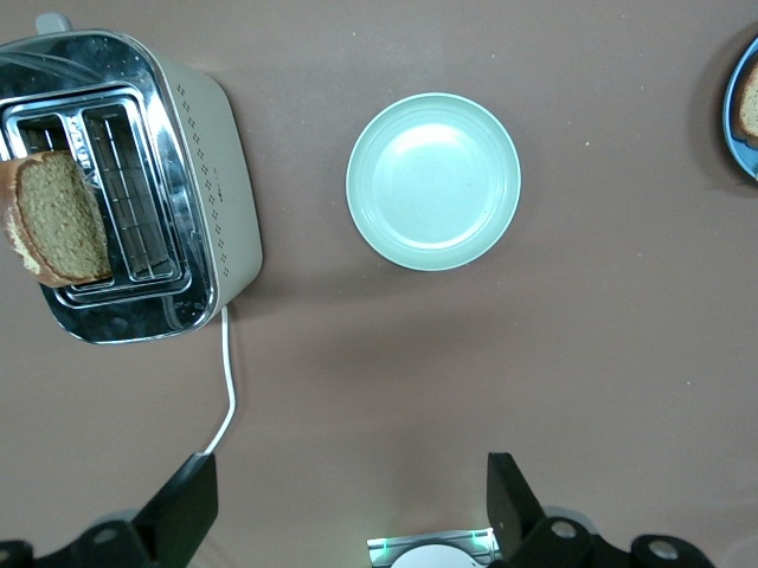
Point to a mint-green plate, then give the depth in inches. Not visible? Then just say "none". (434, 180), 21.2 inches
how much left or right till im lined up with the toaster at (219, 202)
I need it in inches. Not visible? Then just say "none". 5.6 inches left
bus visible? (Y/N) N
